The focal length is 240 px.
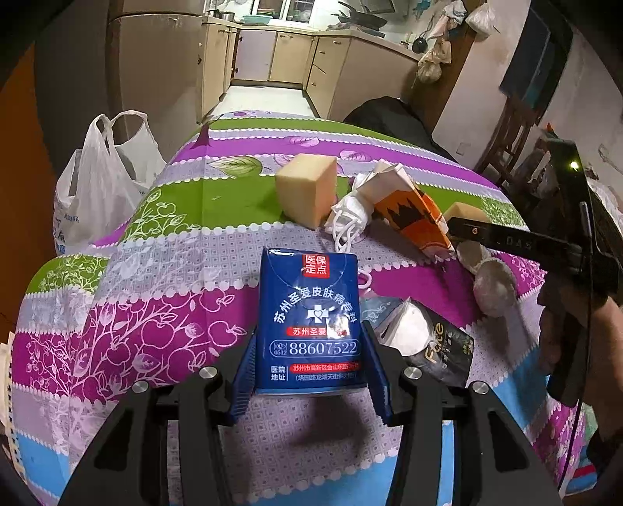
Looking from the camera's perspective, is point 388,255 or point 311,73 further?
point 311,73

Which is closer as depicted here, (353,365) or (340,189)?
(353,365)

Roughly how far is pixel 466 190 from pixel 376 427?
1.168 ft

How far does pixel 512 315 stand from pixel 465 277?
76 millimetres

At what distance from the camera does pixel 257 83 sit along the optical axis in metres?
2.122

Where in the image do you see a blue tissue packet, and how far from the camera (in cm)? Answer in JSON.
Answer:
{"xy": [309, 323], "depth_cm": 10.4}

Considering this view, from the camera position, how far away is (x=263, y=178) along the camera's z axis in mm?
206

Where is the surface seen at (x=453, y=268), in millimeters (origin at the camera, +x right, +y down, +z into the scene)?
(129, 3, 190)

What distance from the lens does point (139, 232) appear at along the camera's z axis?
0.146m

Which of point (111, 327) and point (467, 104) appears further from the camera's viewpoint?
point (467, 104)

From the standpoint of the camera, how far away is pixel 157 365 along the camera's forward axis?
0.333 ft

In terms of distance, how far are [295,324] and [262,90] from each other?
277.8 centimetres

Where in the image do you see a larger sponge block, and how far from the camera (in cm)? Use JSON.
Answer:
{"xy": [307, 189], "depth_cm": 15.3}

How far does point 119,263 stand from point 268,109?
2014 millimetres

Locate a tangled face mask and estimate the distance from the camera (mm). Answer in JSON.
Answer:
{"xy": [348, 222], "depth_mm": 166}

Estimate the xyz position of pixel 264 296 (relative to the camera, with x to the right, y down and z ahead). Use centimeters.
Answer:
(-2.1, 1.4, 10.7)

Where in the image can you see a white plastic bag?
[97, 187]

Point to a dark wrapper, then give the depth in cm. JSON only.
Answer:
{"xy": [428, 346], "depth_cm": 12.0}

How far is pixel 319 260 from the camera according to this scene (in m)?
0.118

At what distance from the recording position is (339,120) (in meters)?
1.353

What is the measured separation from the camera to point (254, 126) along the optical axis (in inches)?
10.85

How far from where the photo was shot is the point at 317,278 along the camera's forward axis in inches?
4.49
